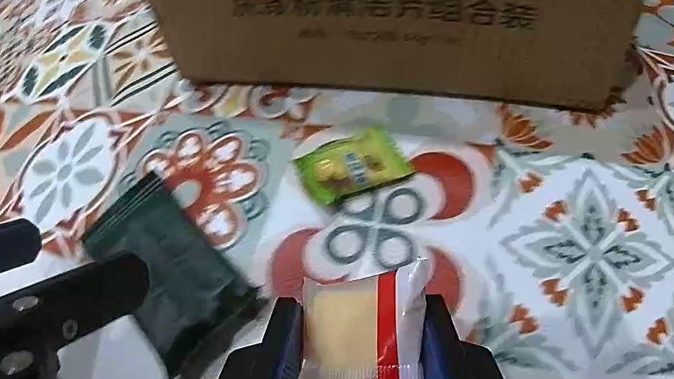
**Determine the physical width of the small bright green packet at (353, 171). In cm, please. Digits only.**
2.7

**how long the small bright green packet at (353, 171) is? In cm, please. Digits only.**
4.6

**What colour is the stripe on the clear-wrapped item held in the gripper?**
The stripe is red.

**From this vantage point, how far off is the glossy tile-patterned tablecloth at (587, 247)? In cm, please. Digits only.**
17.1

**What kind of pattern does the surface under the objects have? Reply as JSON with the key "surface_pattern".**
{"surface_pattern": "colourful floral tiles"}

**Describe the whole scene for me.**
A black gripper holds a small wrapped item over a surface with a colourful patterned design. A dark packet and a smaller green packet lie on the surface, and a brown cardboard box with printed characters stands at the back.

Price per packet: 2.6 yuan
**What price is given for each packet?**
The price given is 2.6 yuan per packet.

